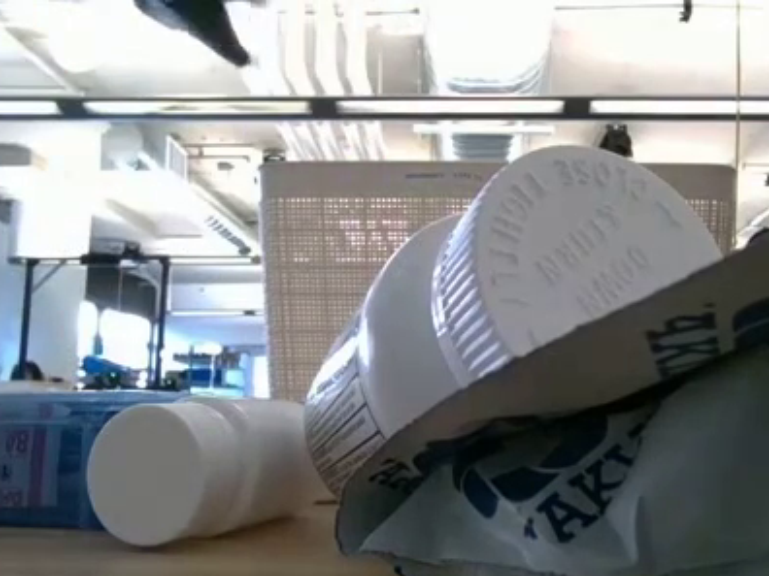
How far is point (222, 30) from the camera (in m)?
0.436
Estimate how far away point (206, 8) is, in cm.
43.9
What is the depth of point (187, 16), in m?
0.431
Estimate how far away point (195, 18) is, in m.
0.432
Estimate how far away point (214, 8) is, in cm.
44.1
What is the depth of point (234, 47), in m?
0.436
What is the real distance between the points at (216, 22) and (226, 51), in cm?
2.3
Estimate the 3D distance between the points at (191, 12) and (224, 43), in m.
0.031
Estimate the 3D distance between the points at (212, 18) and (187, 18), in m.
0.016
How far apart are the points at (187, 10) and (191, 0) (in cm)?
1.0
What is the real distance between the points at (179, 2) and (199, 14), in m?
0.014
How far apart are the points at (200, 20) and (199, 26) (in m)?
0.006
